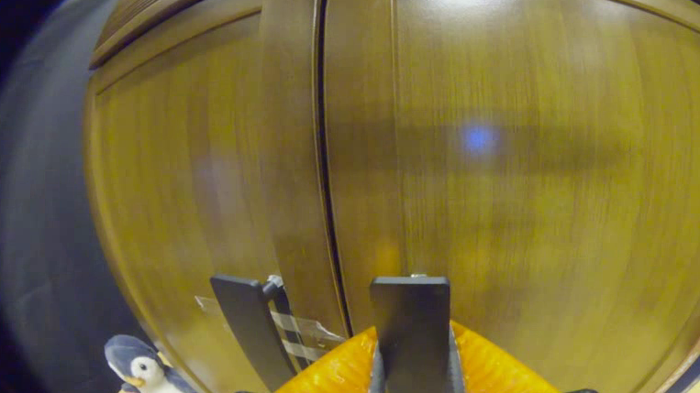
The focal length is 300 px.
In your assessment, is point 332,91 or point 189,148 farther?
point 189,148

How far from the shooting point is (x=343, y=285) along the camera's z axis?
0.15m

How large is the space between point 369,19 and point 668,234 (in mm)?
204

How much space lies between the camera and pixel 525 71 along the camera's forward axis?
100 millimetres

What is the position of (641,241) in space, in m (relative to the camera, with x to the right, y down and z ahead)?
(0.152, 0.025, 0.097)

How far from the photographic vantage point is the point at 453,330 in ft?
0.40

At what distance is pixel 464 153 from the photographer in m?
0.12

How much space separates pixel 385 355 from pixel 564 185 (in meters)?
0.12

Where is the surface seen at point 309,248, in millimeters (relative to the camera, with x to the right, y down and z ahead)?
(-21, 29, 146)

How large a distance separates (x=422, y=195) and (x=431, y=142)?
0.089 feet

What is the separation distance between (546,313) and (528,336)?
0.072 feet

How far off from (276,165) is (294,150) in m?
0.01

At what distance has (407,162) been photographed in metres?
0.12

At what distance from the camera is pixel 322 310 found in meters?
0.16

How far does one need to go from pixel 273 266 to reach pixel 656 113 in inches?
9.34

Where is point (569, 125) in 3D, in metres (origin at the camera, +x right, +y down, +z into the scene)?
(0.093, -0.038, 0.100)

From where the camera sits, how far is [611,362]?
0.12 m

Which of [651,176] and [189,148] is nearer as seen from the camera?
[651,176]

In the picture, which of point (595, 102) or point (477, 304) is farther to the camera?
point (477, 304)

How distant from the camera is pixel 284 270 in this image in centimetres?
15.5

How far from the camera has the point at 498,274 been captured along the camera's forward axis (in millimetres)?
128
